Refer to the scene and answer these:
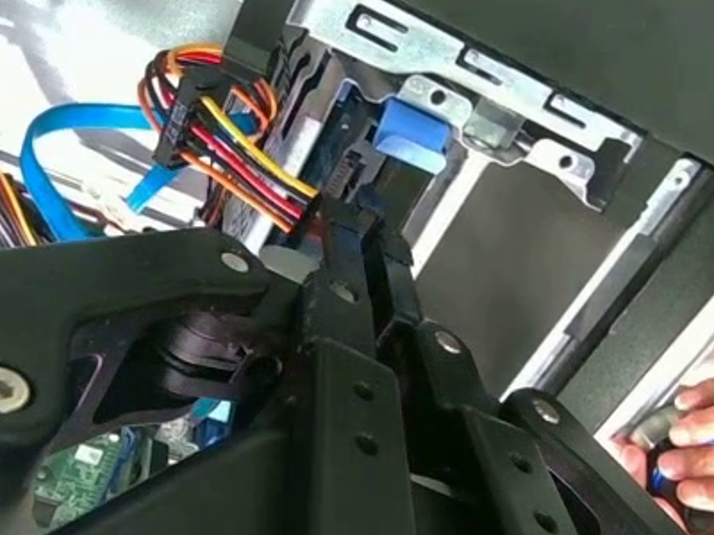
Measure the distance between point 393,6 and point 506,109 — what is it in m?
0.04

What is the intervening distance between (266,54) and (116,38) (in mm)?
182

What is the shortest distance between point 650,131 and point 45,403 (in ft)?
0.45

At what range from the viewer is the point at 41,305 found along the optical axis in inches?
3.13

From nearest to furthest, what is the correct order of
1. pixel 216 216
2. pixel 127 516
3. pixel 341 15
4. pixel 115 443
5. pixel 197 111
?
pixel 127 516
pixel 341 15
pixel 197 111
pixel 216 216
pixel 115 443

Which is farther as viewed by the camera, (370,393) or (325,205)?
(325,205)

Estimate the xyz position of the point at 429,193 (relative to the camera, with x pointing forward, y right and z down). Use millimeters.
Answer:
(178, 18, -18)

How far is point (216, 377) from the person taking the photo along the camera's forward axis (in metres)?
0.11

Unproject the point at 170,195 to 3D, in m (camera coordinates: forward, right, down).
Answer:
(0.329, -0.088, -0.034)

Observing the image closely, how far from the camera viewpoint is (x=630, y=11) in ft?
0.47

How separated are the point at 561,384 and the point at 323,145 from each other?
87 mm

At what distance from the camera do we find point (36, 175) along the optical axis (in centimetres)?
15.7

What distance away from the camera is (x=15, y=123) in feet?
1.00

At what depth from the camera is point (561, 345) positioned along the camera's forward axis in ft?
0.61

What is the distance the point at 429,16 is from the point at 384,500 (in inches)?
3.87

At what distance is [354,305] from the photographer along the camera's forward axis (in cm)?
11.9

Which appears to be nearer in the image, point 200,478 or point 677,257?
point 200,478

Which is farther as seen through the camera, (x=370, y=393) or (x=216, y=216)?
(x=216, y=216)

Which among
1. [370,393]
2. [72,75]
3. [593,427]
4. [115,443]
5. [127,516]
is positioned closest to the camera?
[127,516]

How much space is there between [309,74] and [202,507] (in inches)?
6.15

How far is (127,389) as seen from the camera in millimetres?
104

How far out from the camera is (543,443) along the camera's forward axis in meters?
0.11

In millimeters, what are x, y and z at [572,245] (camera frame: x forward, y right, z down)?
(213, 63, -6)
